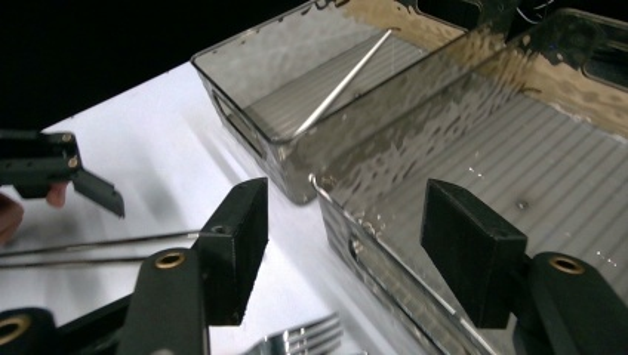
the point at (134,64) observed depth ... 533 mm
camera proximity the point at (458,179) vs the point at (171,52) ... the point at (458,179)
lens-to-point at (271,144) distance ... 208 mm
estimated 3D distance, the point at (458,179) to the point at (271,144) ... 154 mm
distant one of the point at (134,197), the point at (366,59) ... the point at (366,59)
the point at (295,203) distance from lens ... 263 mm
the point at (171,52) distance from the point at (134,197) ... 362 mm
